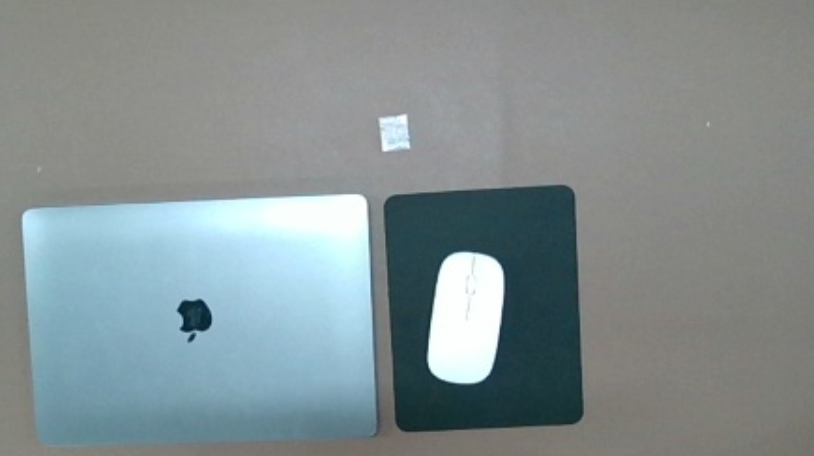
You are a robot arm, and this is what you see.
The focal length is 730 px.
1. Verify: width of the white mouse > 0.02 meters? Reply YES or NO.
YES.
